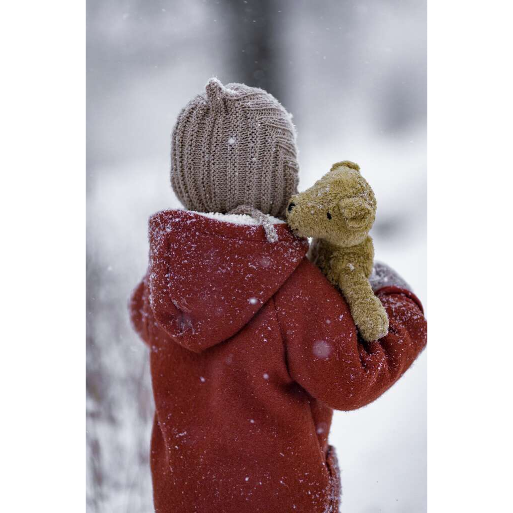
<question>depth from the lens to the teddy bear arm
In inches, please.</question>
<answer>40.6 in.</answer>
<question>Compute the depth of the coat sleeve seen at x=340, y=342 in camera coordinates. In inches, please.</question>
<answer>39.4 in.</answer>
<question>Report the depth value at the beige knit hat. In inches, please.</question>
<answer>41.5 in.</answer>
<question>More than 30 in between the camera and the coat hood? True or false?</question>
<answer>True.</answer>
